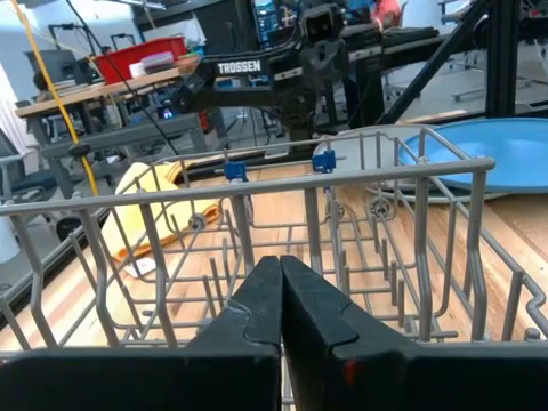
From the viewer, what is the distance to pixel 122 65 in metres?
2.448

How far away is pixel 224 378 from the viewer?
0.035 m

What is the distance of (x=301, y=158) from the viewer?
0.767 meters

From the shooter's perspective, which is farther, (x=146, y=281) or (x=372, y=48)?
(x=372, y=48)

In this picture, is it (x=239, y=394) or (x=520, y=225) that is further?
(x=520, y=225)

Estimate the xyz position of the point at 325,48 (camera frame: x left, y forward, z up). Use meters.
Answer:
(-0.077, 0.562, 0.235)

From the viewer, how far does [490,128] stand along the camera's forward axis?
62.9 cm

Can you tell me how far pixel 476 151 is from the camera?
58.5 cm

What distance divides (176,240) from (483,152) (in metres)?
0.474

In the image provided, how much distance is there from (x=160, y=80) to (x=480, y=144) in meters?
2.057

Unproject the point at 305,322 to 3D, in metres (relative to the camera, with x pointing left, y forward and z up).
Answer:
(-0.006, 0.074, -0.023)

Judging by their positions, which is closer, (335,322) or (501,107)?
(335,322)

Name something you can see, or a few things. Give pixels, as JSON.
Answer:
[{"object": "rack", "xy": [247, 217]}]

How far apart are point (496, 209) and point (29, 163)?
378.6 cm

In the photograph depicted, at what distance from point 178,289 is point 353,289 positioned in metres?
0.197

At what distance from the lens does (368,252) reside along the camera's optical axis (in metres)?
0.407

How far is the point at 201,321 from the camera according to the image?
348 mm

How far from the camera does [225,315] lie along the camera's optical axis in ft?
0.226
